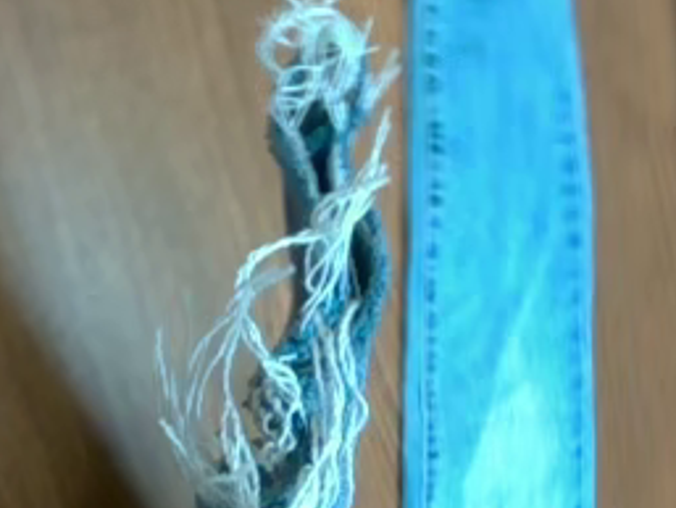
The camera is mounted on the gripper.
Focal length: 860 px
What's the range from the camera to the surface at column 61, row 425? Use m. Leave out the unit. 0.333
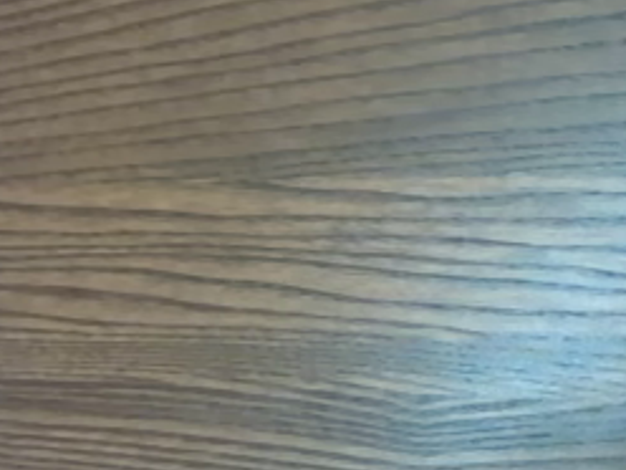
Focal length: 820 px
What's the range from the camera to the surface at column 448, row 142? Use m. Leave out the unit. 0.275
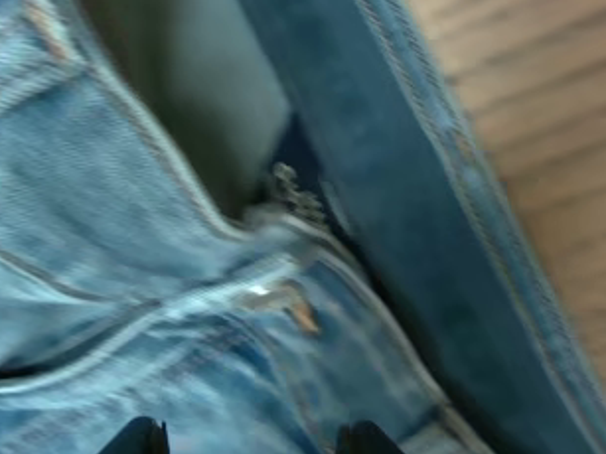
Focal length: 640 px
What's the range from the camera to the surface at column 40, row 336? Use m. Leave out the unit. 0.186
